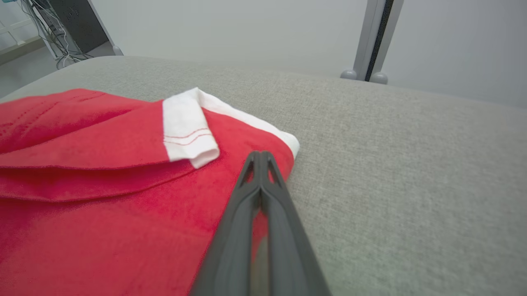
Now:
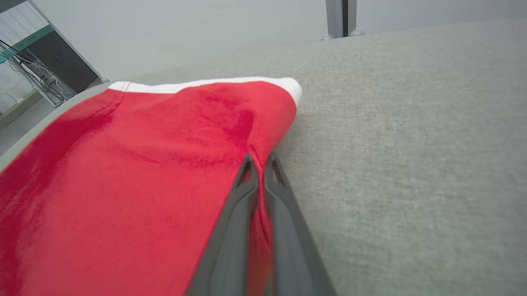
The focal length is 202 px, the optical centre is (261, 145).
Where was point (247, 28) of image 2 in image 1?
[276, 40]
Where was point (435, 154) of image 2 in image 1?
[468, 247]
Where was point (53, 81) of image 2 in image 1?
[61, 33]
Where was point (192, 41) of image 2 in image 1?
[218, 37]
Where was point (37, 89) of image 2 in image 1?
[42, 36]
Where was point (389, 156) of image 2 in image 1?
[423, 237]
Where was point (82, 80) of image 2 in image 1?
[91, 41]
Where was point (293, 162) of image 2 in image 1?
[323, 216]
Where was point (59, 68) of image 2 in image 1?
[70, 22]
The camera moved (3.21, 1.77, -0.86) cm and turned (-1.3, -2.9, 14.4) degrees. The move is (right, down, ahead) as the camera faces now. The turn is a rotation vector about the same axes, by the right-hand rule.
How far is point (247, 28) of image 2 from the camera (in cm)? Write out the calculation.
Same point in image 1: (276, 40)
Lens distortion: small
Without the rotation = (276, 40) rotated by (1.3, 2.9, -14.4) degrees = (259, 32)
Parallax in x = 259 - 247 = 12 px
Pixels from centre = 259 - 261 = -2 px
Depth = (focal length × move right - pixels from centre × move ahead) / parallax = (202 × 3.21 - (-2) × (-0.86)) / 12 = (648.42 - 1.72) / 12 = 646.7 / 12 = 53.9 cm
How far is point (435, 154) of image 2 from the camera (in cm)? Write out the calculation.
Same point in image 1: (468, 247)
Lens distortion: too large to triangulate
Depth ≈ 10.4 cm
